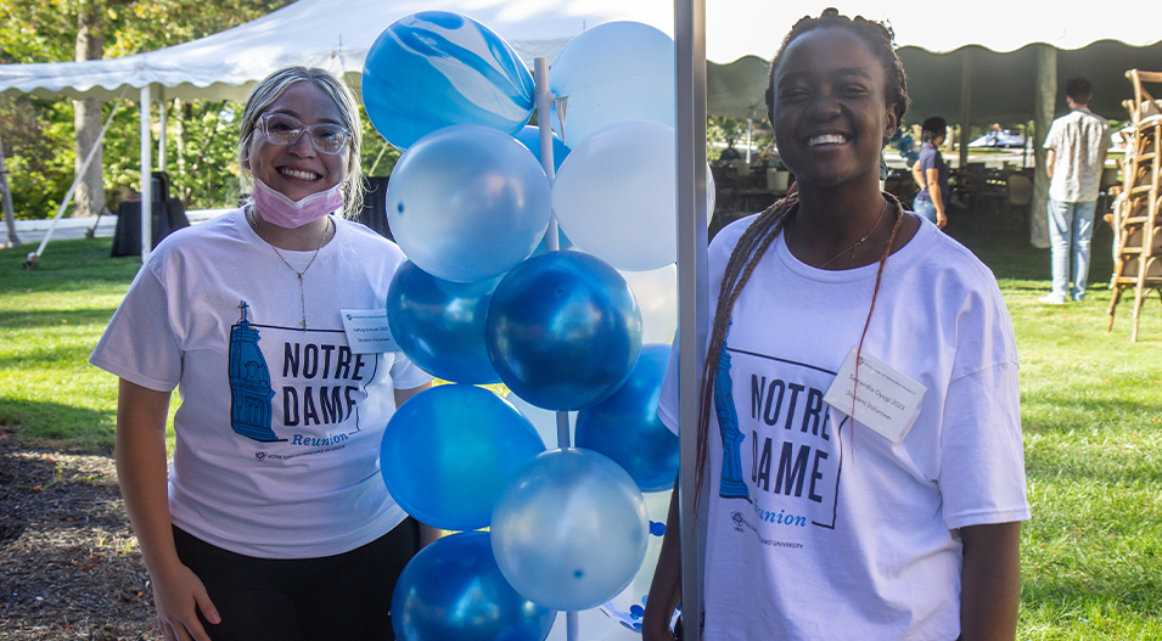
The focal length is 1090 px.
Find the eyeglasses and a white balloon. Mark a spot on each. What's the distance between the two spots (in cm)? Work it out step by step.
Eyeglasses: at (296, 130), depth ≈ 168.6 cm
White balloon: at (621, 196), depth ≈ 159.1 cm
Difference in the image plane ≈ 51.3 cm
Depth difference = 168.6 - 159.1 = 9.5 cm
Total distance = √(difference in the image plane² + depth difference²) = √(51.3² + 9.5²) = 52.2 cm
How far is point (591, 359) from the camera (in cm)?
155.3
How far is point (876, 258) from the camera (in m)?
1.297
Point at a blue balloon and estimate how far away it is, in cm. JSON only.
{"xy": [443, 78], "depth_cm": 167.7}
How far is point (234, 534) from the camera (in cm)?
163.7
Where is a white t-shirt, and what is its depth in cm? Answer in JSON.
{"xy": [265, 384], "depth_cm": 160.8}
